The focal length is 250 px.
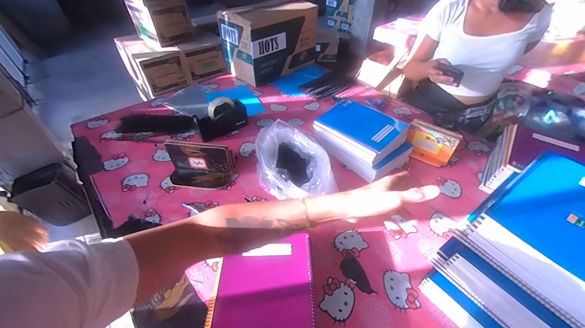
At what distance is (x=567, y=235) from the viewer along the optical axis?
348 millimetres

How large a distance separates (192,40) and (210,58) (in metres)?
0.210

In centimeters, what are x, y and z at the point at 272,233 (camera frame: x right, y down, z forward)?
(-3.0, 10.5, 37.3)

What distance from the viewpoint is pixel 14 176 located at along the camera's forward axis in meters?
1.644

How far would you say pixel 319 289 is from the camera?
56.7 centimetres

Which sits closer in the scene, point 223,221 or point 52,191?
point 223,221

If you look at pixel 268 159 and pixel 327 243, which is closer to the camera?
pixel 327 243

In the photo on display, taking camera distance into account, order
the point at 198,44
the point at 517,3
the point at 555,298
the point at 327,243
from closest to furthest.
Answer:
the point at 555,298 → the point at 327,243 → the point at 517,3 → the point at 198,44

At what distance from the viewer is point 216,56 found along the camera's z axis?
2421 millimetres

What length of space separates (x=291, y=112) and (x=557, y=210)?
3.033 ft

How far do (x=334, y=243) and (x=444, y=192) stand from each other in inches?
16.29

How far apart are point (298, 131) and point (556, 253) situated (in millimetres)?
628

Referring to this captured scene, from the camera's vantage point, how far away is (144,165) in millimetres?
870

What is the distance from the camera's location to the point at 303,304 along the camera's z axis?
481 millimetres

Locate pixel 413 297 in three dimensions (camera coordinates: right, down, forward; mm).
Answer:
(272, 301, 557)

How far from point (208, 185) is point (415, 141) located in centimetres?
72.0

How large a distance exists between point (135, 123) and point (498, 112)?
225.4 cm

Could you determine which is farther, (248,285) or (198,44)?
(198,44)

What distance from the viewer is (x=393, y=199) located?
35.4cm

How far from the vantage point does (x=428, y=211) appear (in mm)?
739

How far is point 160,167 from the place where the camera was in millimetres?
866

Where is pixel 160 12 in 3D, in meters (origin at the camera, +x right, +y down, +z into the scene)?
(-1.159, -1.324, 2.165)

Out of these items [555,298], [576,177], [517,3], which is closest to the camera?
[555,298]
